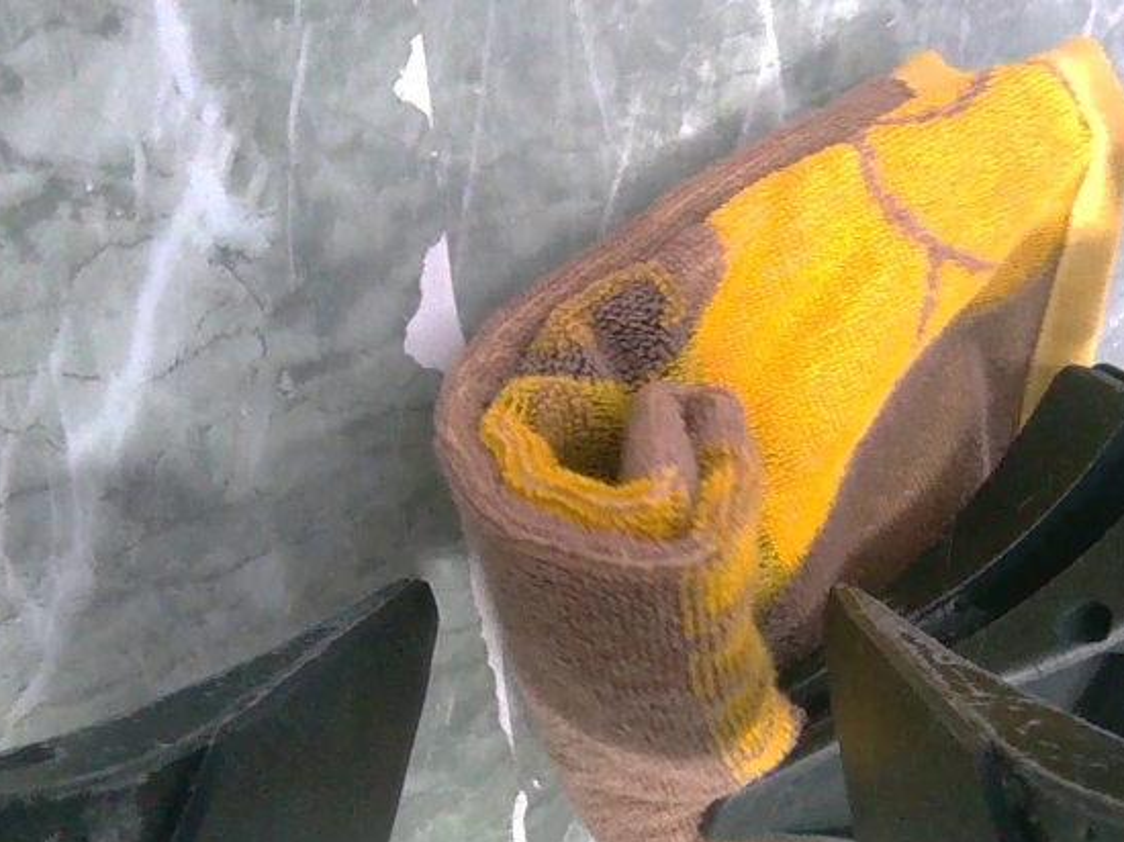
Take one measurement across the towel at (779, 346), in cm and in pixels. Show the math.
Actual span ≈ 16.4 cm
Edge pixels: (555, 763), (936, 56)
Apparent span = √((936 - 555)² + (763 - 56)²) = 803 px
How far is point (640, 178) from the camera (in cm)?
16.5
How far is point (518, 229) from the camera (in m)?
0.152
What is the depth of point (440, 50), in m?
0.134
